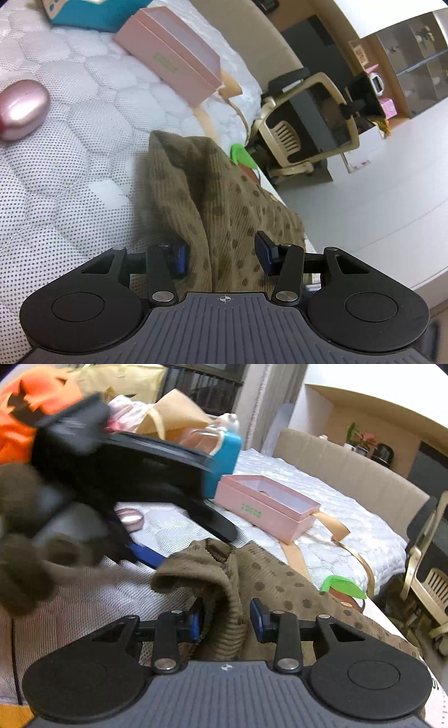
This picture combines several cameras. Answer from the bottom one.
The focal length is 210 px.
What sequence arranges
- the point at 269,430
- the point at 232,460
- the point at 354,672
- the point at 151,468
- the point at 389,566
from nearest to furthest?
the point at 354,672, the point at 151,468, the point at 232,460, the point at 389,566, the point at 269,430

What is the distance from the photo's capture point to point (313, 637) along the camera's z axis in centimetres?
8.5

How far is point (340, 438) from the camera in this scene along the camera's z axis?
5.195ft

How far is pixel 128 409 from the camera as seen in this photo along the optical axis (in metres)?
0.43

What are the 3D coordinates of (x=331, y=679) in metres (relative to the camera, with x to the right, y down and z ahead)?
(0.030, 0.036, 0.046)

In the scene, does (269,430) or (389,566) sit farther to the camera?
(269,430)

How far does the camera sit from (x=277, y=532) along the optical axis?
39.9 centimetres

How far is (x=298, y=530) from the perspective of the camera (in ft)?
1.27

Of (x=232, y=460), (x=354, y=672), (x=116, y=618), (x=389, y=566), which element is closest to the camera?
(x=354, y=672)

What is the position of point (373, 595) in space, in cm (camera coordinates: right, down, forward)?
(38.1, 10.8, 43.7)

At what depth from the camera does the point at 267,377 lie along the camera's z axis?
1.76m

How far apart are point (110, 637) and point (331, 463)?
5.327ft

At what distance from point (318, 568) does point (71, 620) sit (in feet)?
1.24

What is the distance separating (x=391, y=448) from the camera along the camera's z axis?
3.868 ft

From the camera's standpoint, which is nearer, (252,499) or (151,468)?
(151,468)

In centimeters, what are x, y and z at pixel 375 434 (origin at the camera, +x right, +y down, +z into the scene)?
(131.5, -105.6, 127.2)

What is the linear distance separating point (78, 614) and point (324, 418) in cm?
235.4

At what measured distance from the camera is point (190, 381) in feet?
5.45

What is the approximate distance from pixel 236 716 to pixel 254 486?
57.0 centimetres

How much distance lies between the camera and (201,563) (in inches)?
5.98

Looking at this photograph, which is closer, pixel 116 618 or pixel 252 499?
pixel 116 618

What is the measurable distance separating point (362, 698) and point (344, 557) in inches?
17.52
